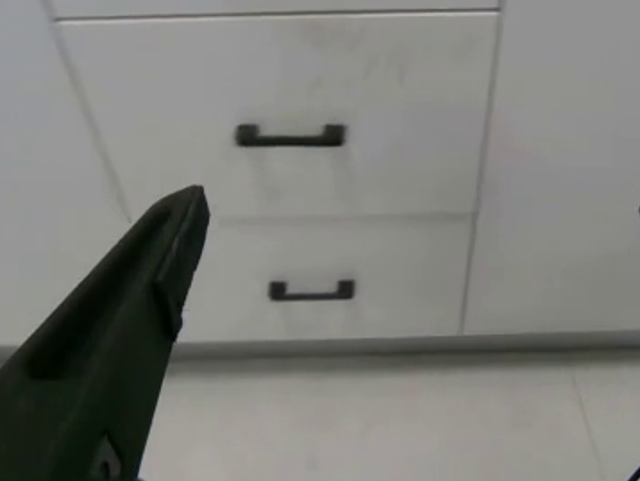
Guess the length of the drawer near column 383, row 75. 375 millimeters
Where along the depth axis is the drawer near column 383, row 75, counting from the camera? 536 millimeters
